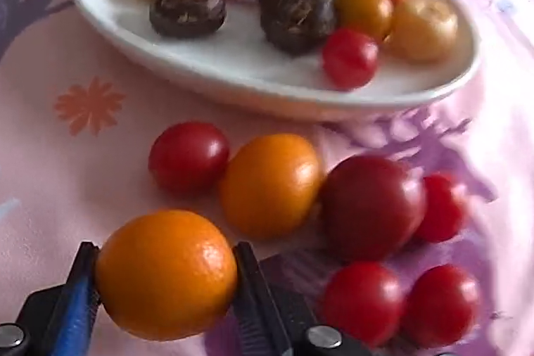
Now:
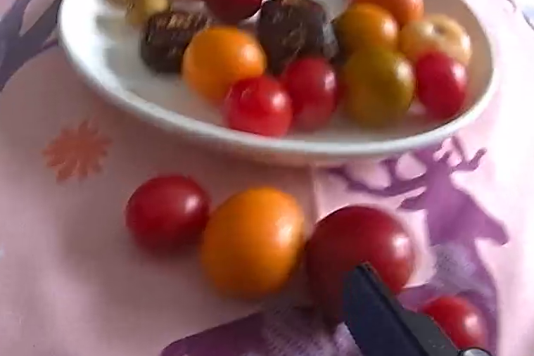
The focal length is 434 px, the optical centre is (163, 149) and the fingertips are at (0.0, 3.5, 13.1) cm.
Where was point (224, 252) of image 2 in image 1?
[246, 194]
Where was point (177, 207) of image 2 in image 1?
[201, 151]
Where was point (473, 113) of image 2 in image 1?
[464, 79]
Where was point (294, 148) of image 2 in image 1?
[308, 97]
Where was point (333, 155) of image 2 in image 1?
[342, 106]
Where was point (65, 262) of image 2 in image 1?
[83, 210]
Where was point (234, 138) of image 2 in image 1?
[254, 88]
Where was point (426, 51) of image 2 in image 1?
[417, 26]
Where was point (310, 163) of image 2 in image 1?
[318, 116]
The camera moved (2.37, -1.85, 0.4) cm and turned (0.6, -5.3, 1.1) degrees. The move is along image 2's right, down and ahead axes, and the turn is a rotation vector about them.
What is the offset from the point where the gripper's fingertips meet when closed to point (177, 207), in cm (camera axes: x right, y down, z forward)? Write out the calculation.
Match in image 1: (201, 151)
Lens distortion: small
Corrected for the turn = (201, 151) rotated by (-0.6, 5.3, -1.1) degrees = (242, 154)
Disparity in x = 242 - 177 = 65 px
Pixels from centre = 242 - 163 = 79 px
Depth = (focal length * move right - pixels from centre * move ahead) / disparity = (434 * 2.37 - 79 * 0.4) / 65 = (1028.58 - 31.6) / 65 = 996.98 / 65 = 15.3 cm
Right of the camera = (x - centre x) * depth / focal length = (177 - 163) * 15.3 / 434 = 0.5 cm
Down from the camera = (y - centre y) * depth / focal length = (207 - 149) * 15.3 / 434 = 2.0 cm
From the fingertips = (right, down, depth) - fingertips = (0.5, 2.0, 15.3) - (0.0, 3.5, 13.1) = (0.5, -1.5, 2.2) cm
Would the fingertips close on that exact spot? no
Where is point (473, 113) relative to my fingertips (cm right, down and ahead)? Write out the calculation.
Match in image 1: (464, 79)
Lens distortion: too large to triangulate
Depth by eye: about 14.9 cm
Right of the camera: about 13.1 cm
Down from the camera: about -1.5 cm
From the fingertips = (right, down, depth) - fingertips = (13.1, -1.5, 14.9) - (0.0, 3.5, 13.1) = (13.1, -5.0, 1.8) cm
Would the fingertips close on that exact spot? no
